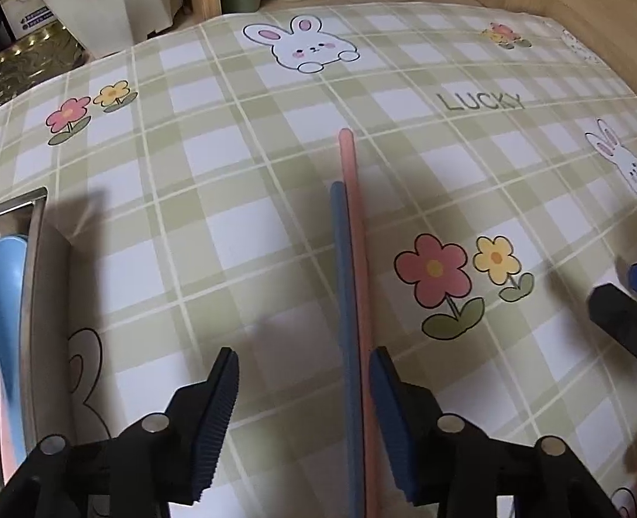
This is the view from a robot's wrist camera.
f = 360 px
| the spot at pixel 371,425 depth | 5.5 inches |
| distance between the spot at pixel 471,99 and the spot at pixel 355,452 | 10.0 inches |
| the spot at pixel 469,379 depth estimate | 5.9 inches |
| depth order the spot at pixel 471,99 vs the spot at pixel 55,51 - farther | the spot at pixel 55,51 |
